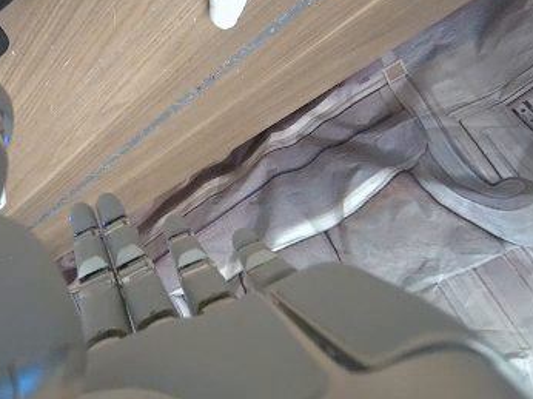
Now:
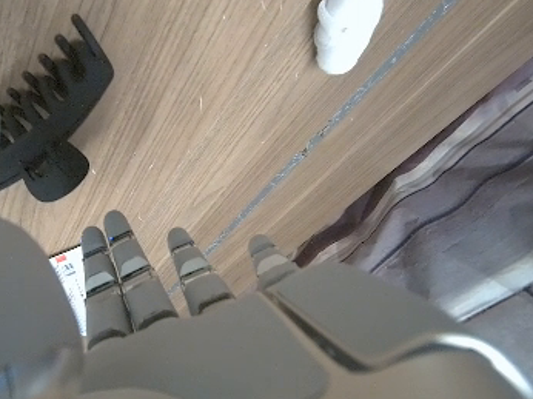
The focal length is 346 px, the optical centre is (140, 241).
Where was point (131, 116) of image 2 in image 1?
[52, 11]
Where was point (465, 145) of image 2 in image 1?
[321, 119]
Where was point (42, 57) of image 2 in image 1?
out of view
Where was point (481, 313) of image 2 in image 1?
[295, 244]
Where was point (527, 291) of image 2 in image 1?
[325, 233]
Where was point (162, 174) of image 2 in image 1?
[76, 74]
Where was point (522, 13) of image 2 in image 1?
[366, 22]
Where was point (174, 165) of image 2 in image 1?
[87, 68]
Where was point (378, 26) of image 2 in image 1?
out of view
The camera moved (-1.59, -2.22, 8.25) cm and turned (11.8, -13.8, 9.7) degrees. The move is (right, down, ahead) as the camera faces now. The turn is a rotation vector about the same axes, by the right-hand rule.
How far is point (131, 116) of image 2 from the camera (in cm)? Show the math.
Match in image 1: (52, 11)
Lens distortion: small, but non-square pixels can throw off triangulation
Depth ~ 24.7 cm
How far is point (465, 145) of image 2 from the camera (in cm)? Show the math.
Match in image 1: (321, 119)
Lens distortion: small, but non-square pixels can throw off triangulation
Depth ~ 48.8 cm
